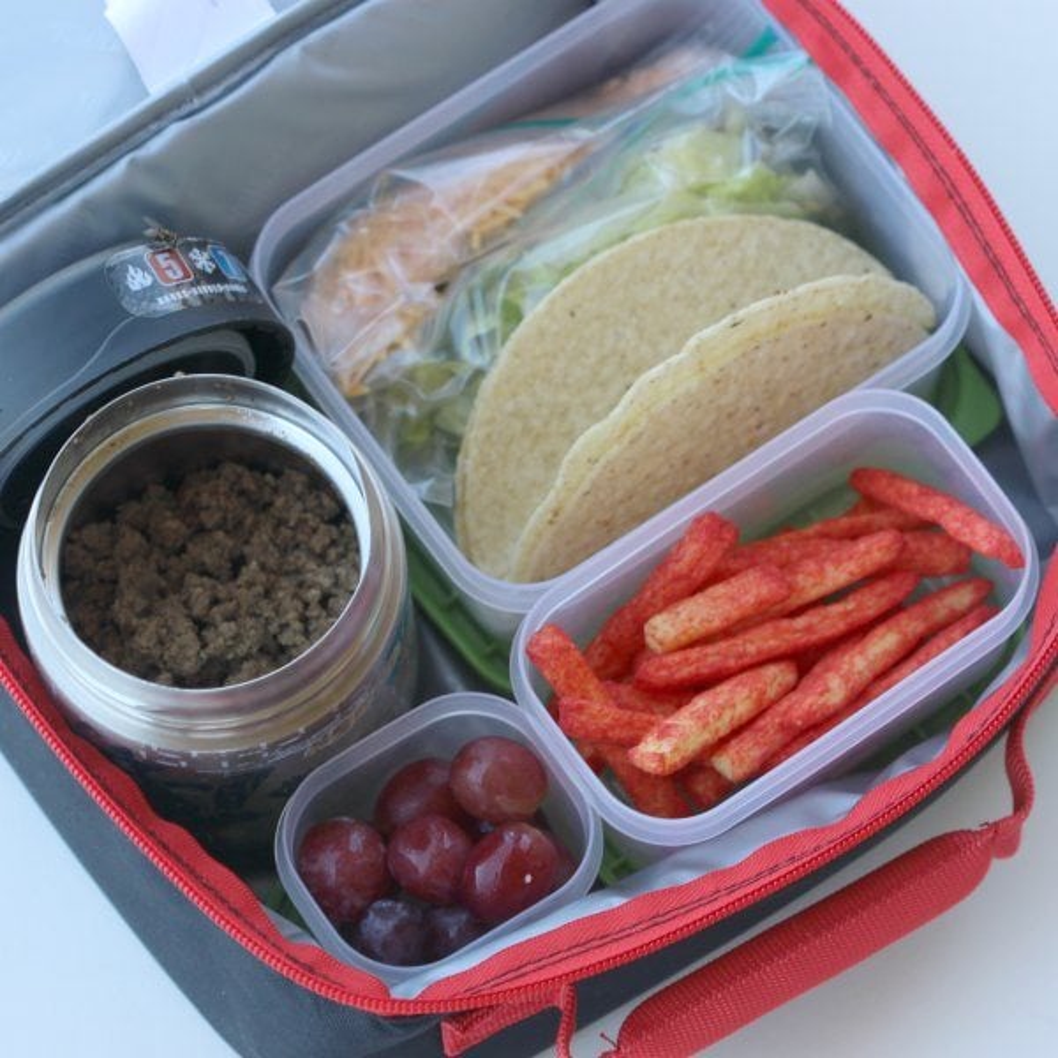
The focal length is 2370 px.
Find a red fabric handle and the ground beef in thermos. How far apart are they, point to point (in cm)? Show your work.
Red fabric handle: pixel (829, 931), depth ≈ 52.6 cm
Ground beef in thermos: pixel (212, 575), depth ≈ 54.0 cm
Difference in the image plane ≈ 15.9 cm
Depth difference = 54.0 - 52.6 = 1.4 cm
Distance = sqrt(difference in the image plane^2 + depth difference^2) = sqrt(15.9^2 + 1.4^2) = 16.0 cm
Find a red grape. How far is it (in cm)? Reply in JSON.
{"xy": [342, 866], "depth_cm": 54.1}
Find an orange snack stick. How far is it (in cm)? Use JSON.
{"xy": [776, 637], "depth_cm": 56.5}
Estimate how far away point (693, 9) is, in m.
0.638
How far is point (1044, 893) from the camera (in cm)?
58.8
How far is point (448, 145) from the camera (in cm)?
62.9
